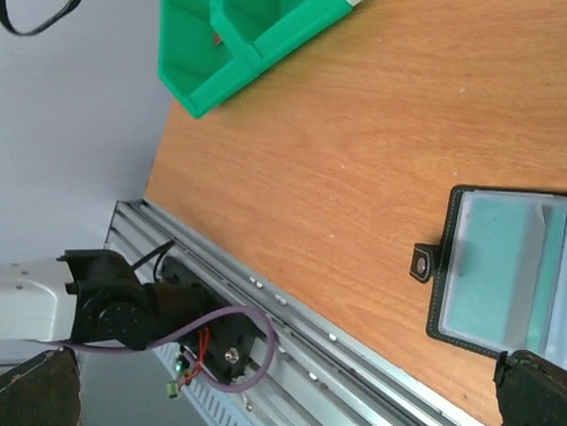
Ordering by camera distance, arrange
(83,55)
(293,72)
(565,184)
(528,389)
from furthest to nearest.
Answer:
(83,55) > (293,72) > (565,184) > (528,389)

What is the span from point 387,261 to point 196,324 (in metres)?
0.218

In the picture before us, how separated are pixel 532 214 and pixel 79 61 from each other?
24.18 inches

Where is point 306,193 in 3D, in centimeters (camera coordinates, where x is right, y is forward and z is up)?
(2.1, 42.0, 1.8)

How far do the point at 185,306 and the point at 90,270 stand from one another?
10.3 centimetres

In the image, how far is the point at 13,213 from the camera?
0.655m

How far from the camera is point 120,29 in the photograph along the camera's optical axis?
658 mm

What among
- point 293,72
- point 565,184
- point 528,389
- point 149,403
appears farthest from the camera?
point 149,403

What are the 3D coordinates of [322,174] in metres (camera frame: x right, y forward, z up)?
(0.035, 0.409, 0.034)

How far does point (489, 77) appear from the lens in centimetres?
30.6

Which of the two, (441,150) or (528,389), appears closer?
(528,389)

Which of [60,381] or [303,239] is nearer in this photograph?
[60,381]

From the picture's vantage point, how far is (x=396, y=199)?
1.134ft

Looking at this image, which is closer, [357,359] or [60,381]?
[60,381]

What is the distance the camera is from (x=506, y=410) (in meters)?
0.089

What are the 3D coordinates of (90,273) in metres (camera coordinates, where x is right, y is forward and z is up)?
(-0.174, 0.409, -0.054)

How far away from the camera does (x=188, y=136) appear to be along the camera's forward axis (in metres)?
0.608

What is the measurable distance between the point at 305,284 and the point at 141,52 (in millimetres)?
478

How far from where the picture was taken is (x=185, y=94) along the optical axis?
518mm

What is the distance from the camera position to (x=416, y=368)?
1.022ft

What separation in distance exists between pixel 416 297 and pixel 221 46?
0.408m

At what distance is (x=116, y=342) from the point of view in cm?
57.0

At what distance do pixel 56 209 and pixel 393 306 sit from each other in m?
0.561
